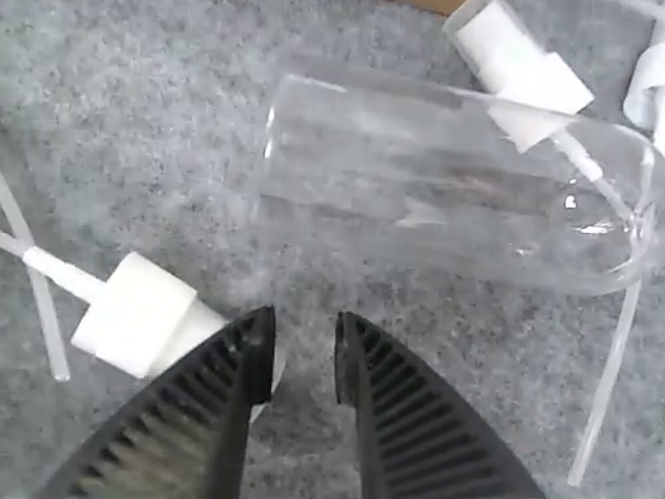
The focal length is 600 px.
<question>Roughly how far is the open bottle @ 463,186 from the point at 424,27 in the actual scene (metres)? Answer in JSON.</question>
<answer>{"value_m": 0.046}</answer>
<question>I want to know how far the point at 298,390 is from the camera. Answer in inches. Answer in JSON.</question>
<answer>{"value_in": 5.7}</answer>
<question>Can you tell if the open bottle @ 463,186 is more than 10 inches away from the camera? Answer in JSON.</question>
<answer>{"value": false}</answer>
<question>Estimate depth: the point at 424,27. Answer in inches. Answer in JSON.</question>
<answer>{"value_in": 6.5}</answer>
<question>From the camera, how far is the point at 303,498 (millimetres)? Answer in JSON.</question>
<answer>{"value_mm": 142}</answer>
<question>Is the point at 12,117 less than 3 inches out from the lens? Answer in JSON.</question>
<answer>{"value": false}</answer>
